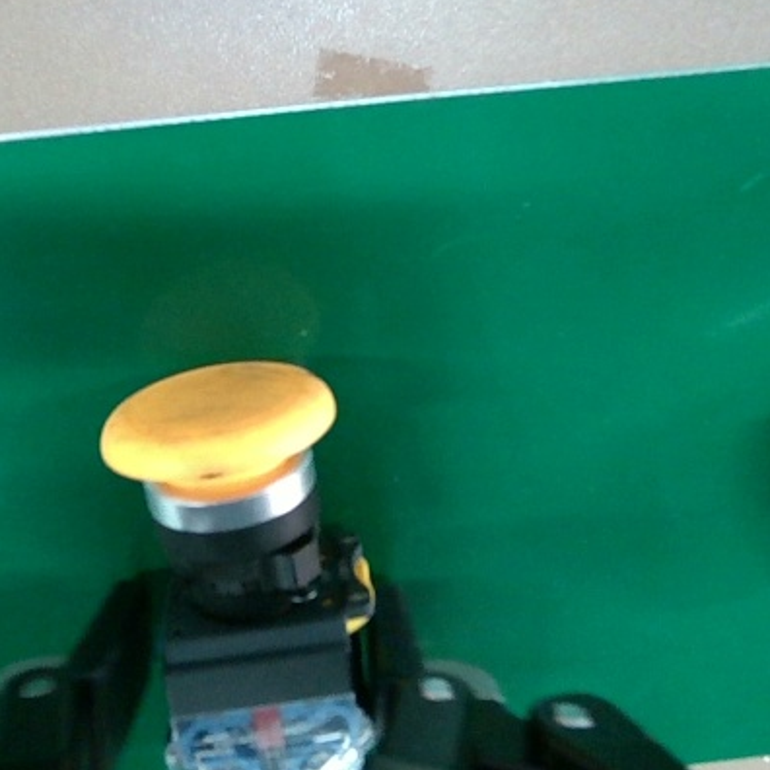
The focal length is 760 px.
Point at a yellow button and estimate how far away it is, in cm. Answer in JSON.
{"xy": [214, 432], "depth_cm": 12.0}
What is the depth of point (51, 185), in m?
0.125
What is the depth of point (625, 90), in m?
0.127
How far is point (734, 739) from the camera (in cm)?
16.7
